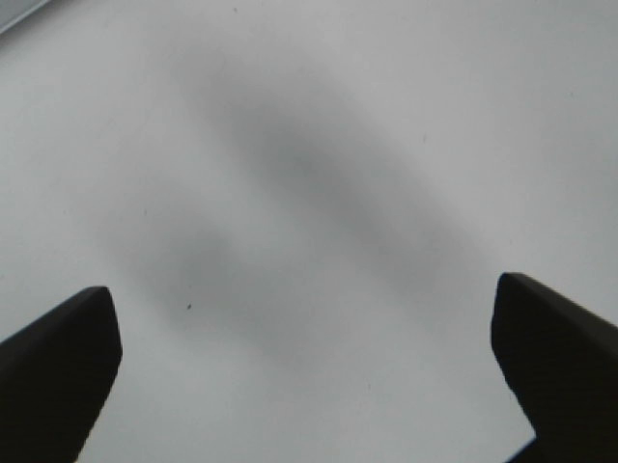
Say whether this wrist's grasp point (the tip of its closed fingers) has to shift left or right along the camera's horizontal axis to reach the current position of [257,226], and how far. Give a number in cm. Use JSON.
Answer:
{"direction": "left", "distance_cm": 2.6}

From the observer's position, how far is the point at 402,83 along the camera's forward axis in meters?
0.25

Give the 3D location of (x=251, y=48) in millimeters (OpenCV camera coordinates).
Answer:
(-29, -85, 252)

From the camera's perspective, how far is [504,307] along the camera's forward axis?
0.382 feet

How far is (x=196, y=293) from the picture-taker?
24.2 cm

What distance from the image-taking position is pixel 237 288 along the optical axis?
243 millimetres

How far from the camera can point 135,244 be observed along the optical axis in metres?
0.24

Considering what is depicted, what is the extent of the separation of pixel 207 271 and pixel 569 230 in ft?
0.62

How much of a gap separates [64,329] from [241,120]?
0.17 m

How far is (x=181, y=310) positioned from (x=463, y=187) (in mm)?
159

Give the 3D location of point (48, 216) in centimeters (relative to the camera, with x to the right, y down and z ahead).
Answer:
(-13.0, 0.3, 24.1)

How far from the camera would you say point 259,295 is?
24.3 cm

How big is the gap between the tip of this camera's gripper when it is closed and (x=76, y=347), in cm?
5.2

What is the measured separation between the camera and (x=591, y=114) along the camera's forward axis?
10.10 inches

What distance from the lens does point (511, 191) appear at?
0.25m

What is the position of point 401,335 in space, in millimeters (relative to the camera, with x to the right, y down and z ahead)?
(48, 64, 244)

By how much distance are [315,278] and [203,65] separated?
12.6 cm

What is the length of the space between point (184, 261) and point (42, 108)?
107mm

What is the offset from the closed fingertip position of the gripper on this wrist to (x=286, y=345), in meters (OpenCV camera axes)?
(-0.011, 0.037, 0.121)

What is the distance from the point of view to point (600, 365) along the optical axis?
8.3 centimetres

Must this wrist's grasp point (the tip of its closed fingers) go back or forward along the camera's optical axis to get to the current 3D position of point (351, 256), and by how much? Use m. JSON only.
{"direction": "forward", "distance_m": 0.126}

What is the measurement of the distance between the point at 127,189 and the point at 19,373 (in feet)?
0.56
